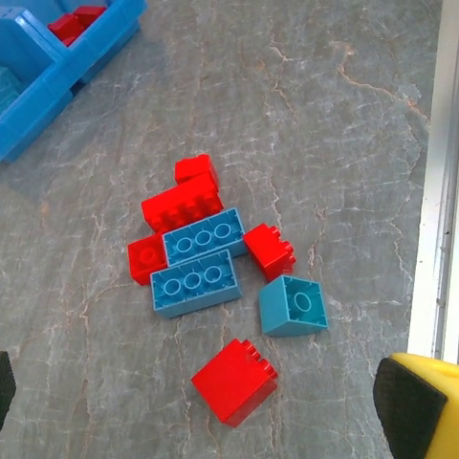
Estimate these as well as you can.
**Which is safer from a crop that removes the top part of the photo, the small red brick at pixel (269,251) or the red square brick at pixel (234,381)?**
The red square brick.

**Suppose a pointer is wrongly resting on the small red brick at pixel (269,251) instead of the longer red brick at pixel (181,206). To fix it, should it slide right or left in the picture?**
Left.

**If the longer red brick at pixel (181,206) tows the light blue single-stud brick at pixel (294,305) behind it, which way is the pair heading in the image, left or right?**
Left.

